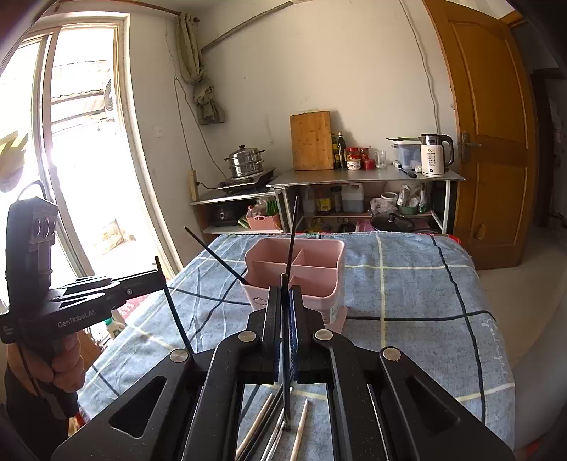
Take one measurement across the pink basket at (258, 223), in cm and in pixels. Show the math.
Physical size ≈ 22.3 cm
Opposite edges: (248, 224), (280, 222)
Apparent size = sqrt((280 - 248)^2 + (224 - 222)^2) = 32 px
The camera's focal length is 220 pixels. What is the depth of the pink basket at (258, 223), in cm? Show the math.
Depth = focal length * physical size / apparent size = 220 * 22.3 / 32 = 153.3 cm
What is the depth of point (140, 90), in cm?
97.3
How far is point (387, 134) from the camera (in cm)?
129.7
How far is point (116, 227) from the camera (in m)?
3.175
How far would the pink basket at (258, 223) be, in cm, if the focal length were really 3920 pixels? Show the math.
Depth = focal length * physical size / apparent size = 3920 * 22.3 / 32 = 2731.8 cm
